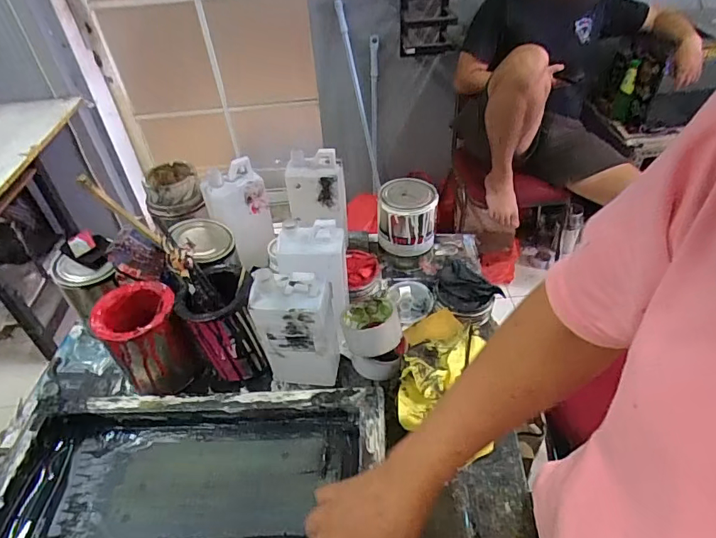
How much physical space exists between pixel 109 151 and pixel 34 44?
0.487 m

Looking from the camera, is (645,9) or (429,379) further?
(645,9)

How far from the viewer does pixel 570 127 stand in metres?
1.797

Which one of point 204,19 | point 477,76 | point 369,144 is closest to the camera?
point 477,76

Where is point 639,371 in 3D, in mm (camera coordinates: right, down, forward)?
(166, 61, 278)

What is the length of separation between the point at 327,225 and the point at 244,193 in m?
0.220

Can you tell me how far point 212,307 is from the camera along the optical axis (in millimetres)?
690

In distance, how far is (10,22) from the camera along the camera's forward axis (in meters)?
1.877

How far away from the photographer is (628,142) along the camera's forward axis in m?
1.884

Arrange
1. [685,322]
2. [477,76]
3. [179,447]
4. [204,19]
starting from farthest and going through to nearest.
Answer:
[204,19] → [477,76] → [179,447] → [685,322]

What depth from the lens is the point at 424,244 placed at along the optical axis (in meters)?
0.882

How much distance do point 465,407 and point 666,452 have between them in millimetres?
185

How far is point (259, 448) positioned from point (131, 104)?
2221mm

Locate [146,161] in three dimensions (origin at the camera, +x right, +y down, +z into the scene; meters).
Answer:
(-1.147, -0.585, 2.559)

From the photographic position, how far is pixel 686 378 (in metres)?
0.246

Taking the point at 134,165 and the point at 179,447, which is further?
the point at 134,165

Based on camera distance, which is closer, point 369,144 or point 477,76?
point 477,76

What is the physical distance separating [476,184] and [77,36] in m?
1.860

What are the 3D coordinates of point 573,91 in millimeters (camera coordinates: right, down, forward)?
(808, -664, 1765)

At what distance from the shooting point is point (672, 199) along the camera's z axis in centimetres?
26.8

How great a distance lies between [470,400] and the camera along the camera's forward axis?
1.396 ft

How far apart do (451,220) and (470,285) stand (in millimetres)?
1393

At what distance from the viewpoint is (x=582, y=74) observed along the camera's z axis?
5.803 feet
